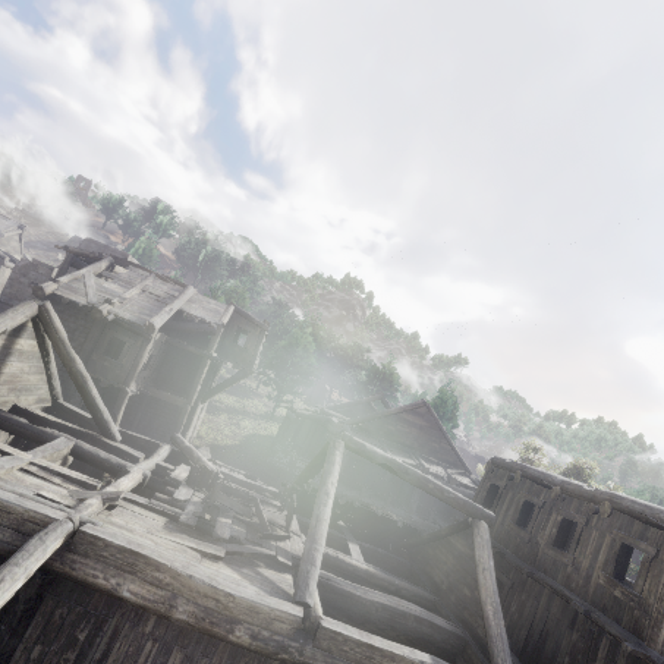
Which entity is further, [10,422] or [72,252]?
[72,252]

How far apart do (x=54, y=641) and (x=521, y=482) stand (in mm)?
14466

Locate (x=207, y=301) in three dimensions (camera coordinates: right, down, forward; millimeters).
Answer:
(-6972, -1596, 26470)

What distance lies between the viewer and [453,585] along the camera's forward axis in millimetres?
12746

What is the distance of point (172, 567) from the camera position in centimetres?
826

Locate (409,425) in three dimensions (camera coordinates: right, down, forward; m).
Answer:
(4.71, 5.80, 28.07)

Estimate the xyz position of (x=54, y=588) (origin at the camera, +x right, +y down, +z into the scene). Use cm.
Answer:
(-477, 445, 789)

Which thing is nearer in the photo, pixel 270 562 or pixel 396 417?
pixel 270 562

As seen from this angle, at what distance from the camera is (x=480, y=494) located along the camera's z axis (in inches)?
730

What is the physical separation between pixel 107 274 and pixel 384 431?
17528 mm

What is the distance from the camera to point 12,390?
13732mm

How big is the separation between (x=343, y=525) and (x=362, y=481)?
1018 centimetres

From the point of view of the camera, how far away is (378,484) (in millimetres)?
26951

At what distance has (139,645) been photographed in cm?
797

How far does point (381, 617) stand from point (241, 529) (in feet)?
12.9

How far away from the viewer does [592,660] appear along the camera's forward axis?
10794mm

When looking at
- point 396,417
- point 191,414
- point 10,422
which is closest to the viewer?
point 10,422

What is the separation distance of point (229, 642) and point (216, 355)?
1811cm

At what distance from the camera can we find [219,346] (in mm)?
26713

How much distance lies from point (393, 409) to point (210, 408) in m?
18.0

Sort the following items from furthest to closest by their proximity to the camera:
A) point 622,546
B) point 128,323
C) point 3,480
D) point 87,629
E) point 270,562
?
point 128,323, point 622,546, point 270,562, point 3,480, point 87,629

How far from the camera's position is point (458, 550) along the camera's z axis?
13515 mm

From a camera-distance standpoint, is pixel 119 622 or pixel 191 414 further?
pixel 191 414
